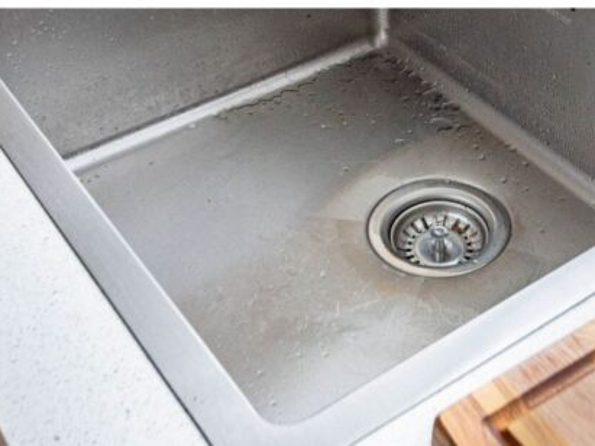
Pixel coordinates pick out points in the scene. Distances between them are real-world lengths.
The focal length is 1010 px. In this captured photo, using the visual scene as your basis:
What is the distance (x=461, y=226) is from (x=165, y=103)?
342 mm

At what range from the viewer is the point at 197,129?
1.08 meters

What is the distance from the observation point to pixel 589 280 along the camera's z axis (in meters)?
0.58

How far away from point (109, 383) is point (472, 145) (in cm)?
59

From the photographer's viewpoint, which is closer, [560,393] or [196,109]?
[560,393]

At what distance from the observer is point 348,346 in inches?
33.9

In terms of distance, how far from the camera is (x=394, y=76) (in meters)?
1.11

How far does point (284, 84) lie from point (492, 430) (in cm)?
71

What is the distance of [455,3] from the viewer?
1037mm

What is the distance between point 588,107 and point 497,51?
0.42 feet

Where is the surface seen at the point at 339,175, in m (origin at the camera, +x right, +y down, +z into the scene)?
(0.04, -0.05, 1.02)

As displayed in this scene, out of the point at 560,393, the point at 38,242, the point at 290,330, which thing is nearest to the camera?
the point at 560,393

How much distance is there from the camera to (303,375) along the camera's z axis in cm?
84

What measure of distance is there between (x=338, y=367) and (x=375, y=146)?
0.95 ft

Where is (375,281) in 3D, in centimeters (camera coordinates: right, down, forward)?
(7, 5, 93)

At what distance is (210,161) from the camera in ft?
3.44

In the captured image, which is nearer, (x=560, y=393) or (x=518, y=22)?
(x=560, y=393)

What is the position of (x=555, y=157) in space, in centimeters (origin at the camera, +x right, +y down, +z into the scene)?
(25, -7, 98)

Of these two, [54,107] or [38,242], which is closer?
[38,242]

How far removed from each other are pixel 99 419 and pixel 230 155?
0.56 metres

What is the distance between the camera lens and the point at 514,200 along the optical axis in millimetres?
982

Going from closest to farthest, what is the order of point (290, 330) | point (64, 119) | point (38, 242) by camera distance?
1. point (38, 242)
2. point (290, 330)
3. point (64, 119)

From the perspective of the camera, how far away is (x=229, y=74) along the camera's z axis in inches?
43.3
